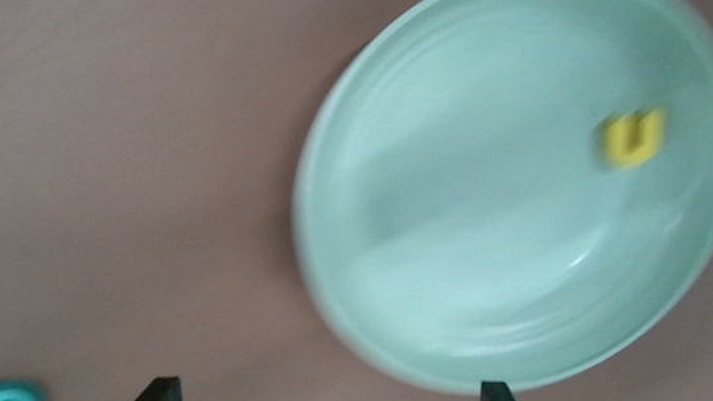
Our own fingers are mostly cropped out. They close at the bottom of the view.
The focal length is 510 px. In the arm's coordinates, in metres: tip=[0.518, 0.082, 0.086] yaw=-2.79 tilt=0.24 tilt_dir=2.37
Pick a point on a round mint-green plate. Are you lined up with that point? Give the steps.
Round mint-green plate: pixel (475, 244)
Going straight down, the gripper lands at: (326, 288)
Offset right in the picture: about 0.074 m
Offset up in the picture: about 0.009 m
Picture right, in the arm's axes = (cos(yaw), sin(yaw)) = (cos(-2.79), sin(-2.79)) = (-0.939, -0.344)
Picture up, in the arm's axes = (-sin(yaw), cos(yaw)) = (0.344, -0.939)
Move = offset right * picture right + offset up * picture up = 0.074 * (-0.939, -0.344) + 0.009 * (0.344, -0.939) = (-0.066, -0.034) m
New position = tip + move = (0.518, 0.082) + (-0.066, -0.034) = (0.452, 0.048) m
Distance to move = sqrt((-0.066)^2 + (-0.034)^2) = 0.074 m
Lined up (within 0.02 m)? 0.074 >= 0.02, so no
